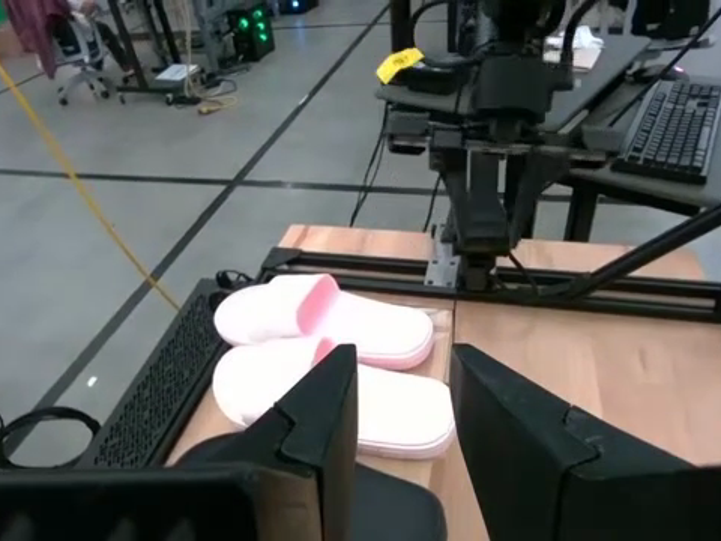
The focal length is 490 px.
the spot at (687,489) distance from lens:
0.04m
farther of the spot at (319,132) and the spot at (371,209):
the spot at (319,132)
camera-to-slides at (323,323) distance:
0.54m
